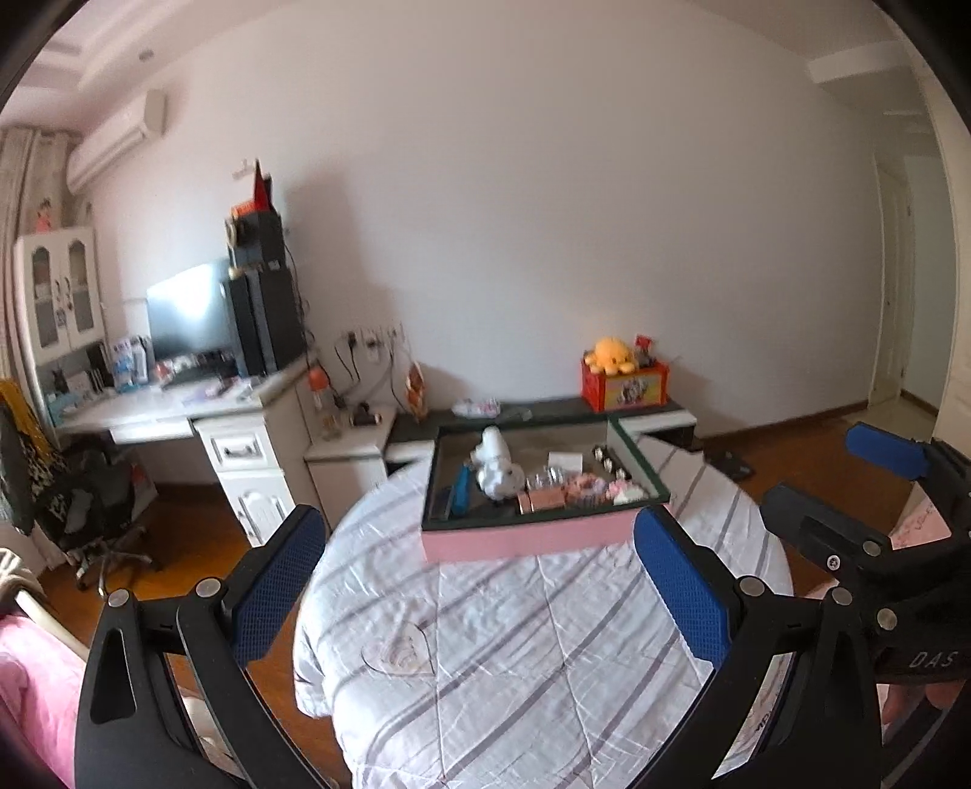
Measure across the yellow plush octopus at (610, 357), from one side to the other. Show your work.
Physical span ≈ 14.6 cm
Edges: (610, 337), (610, 375)
Span in the image = 375 - 337 = 38 px
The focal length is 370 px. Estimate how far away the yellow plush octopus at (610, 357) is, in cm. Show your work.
Distance from the camera = focal length * physical span / span in the image = 370 * 14.6 / 38 = 142.2 cm
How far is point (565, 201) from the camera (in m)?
1.32
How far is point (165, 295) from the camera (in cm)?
117.3
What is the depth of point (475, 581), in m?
0.36
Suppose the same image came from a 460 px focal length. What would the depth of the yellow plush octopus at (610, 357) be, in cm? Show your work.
Distance from the camera = focal length * physical span / span in the image = 460 * 14.6 / 38 = 176.7 cm
